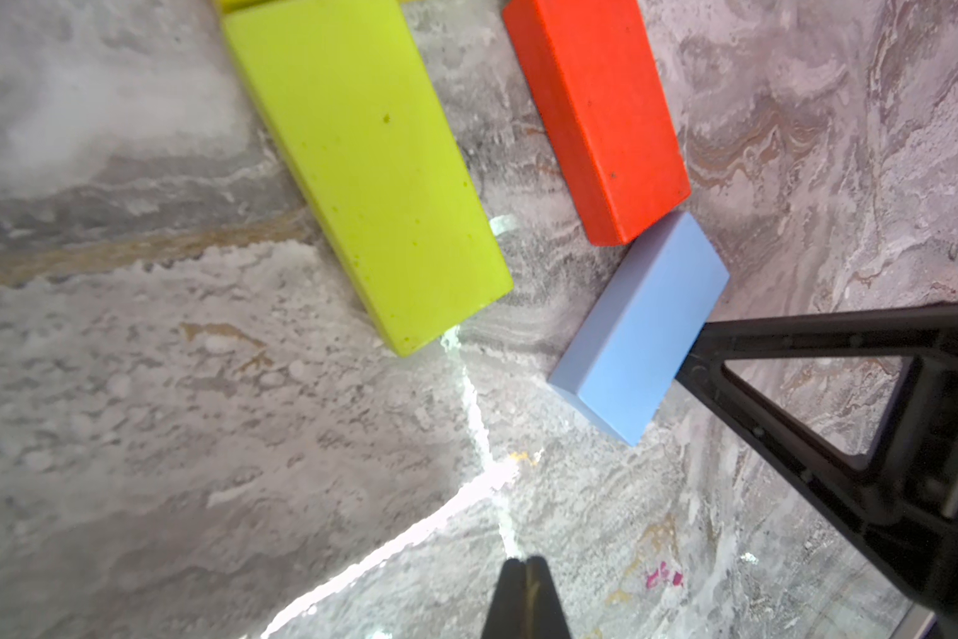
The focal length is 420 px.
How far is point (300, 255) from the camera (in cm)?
8.8
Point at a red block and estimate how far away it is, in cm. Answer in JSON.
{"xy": [574, 20], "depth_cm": 9.6}
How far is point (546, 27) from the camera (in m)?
0.09
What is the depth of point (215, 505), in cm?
8.6
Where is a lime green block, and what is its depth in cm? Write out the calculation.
Location: (322, 46)
Edge pixels: (303, 191), (448, 126)
Size in pixels = sqrt((448 - 303)**2 + (191 - 126)**2) = 159 px
Real size ~ 3.0 cm
Depth = focal length * real size / size in pixels = 420 * 3.0 / 159 = 7.9 cm
